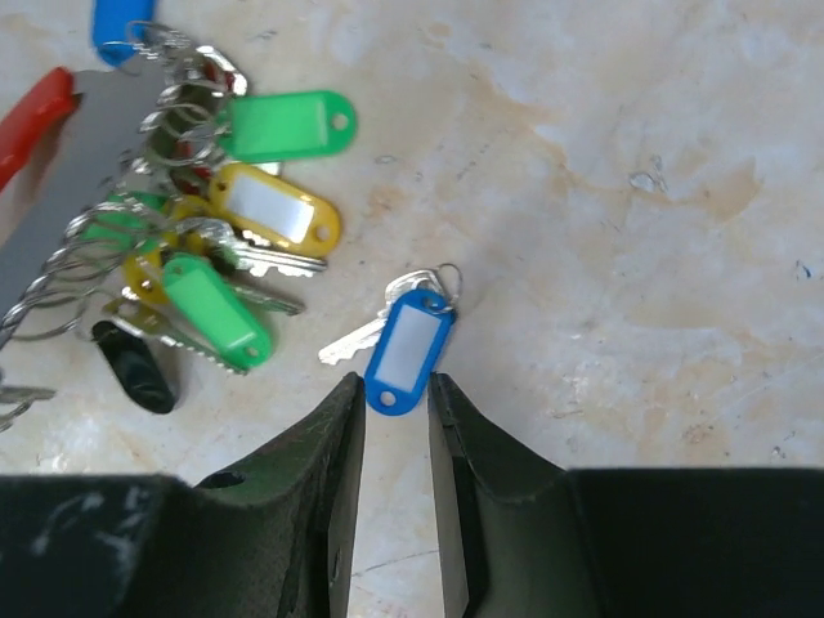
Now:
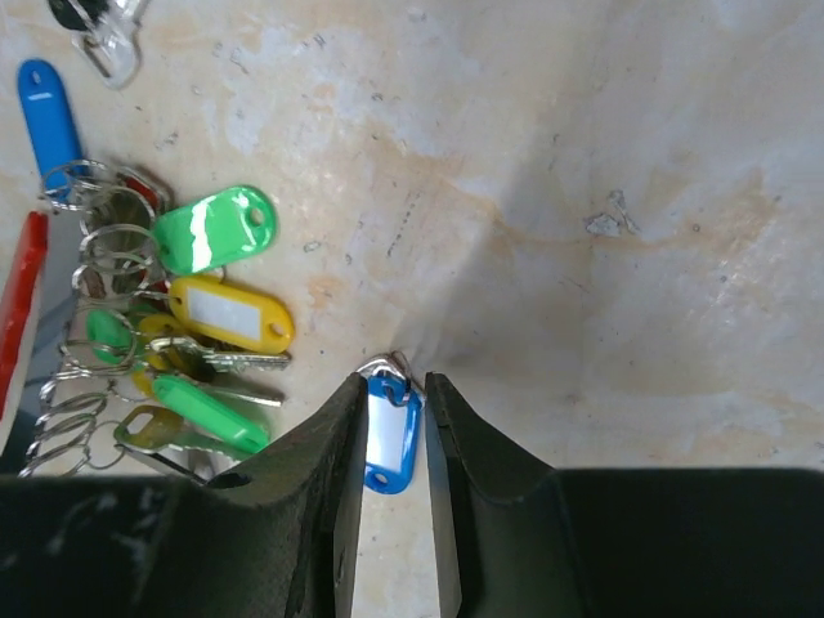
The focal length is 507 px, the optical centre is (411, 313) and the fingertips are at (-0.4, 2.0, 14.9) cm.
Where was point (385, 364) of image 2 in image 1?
[428, 276]
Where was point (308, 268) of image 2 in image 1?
[374, 179]
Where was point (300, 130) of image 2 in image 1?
[406, 56]
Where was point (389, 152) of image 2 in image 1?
[484, 91]
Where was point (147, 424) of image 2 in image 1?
[137, 313]
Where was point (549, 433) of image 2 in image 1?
[564, 355]
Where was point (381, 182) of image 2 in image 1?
[470, 114]
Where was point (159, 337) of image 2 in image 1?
[188, 218]
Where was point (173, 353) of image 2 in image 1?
[197, 238]
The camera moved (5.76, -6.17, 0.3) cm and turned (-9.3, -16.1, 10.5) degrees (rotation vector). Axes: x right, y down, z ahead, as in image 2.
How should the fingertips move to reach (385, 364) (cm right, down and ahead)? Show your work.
Same point in image 1: (428, 276)
Lens distortion: small
Without the rotation = (428, 276) rotated by (9.3, 16.1, -10.5) degrees = (562, 171)
Shift in y = 171 - 364 = -193 px
Pixels from centre = 171 - 313 = -142 px
Depth = (focal length · move down - pixels from centre · move ahead) / shift = (507 · (-6.17) - (-142) · 0.3) / (-193) = (-3128.19 - (-42.6)) / (-193) = -3085.59 / (-193) = 16.0 cm
Right of the camera = (x - centre x) · depth / focal length = (385 - 411) · 16.0 / 507 = -0.8 cm
Down from the camera = (y - centre y) · depth / focal length = (364 - 313) · 16.0 / 507 = 1.6 cm
Offset = (right, down, depth) - fingertips = (-0.8, 1.6, 16.0) - (-0.4, 2.0, 14.9) = (-0.4, -0.4, 1.1) cm
Would closing now pinch that exact spot? maybe
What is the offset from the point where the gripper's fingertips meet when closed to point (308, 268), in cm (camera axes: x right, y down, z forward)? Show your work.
Same point in image 1: (374, 179)
Lens distortion: small
Without the rotation = (374, 179) rotated by (9.3, 16.1, -10.5) degrees = (486, 80)
Shift in y = 80 - 268 = -188 px
Pixels from centre = 80 - 313 = -233 px
Depth = (focal length · move down - pixels from centre · move ahead) / shift = (507 · (-6.17) - (-233) · 0.3) / (-188) = (-3128.19 - (-69.9)) / (-188) = -3058.29 / (-188) = 16.3 cm
Right of the camera = (x - centre x) · depth / focal length = (308 - 411) · 16.3 / 507 = -3.3 cm
Down from the camera = (y - centre y) · depth / focal length = (268 - 313) · 16.3 / 507 = -1.4 cm
Offset = (right, down, depth) - fingertips = (-3.3, -1.4, 16.3) - (-0.4, 2.0, 14.9) = (-2.9, -3.4, 1.4) cm
Would closing now pinch that exact spot? no
